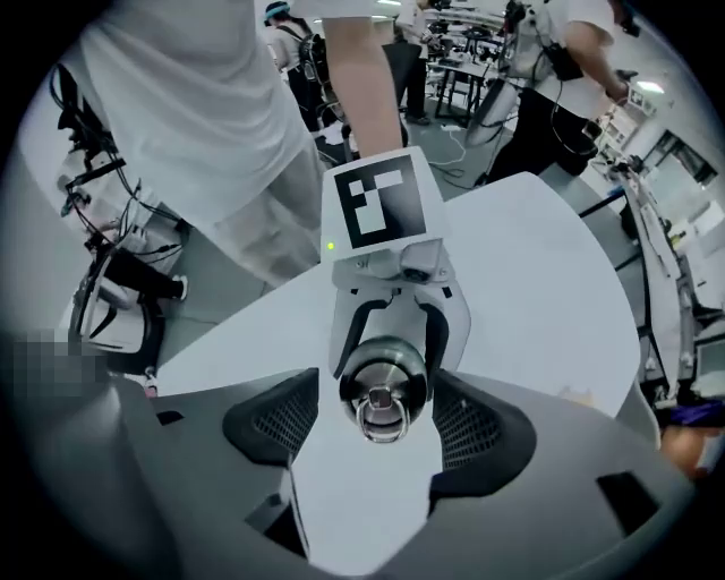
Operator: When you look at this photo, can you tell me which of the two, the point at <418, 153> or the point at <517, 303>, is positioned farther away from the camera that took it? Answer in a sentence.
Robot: The more distant is the point at <517, 303>.
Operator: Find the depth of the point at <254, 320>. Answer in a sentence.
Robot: The point at <254, 320> sits about 24.4cm away.
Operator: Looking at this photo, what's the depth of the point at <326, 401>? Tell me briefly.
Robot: About 20.0cm.
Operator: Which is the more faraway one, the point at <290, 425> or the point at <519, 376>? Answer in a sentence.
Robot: The point at <519, 376> is the farther one.
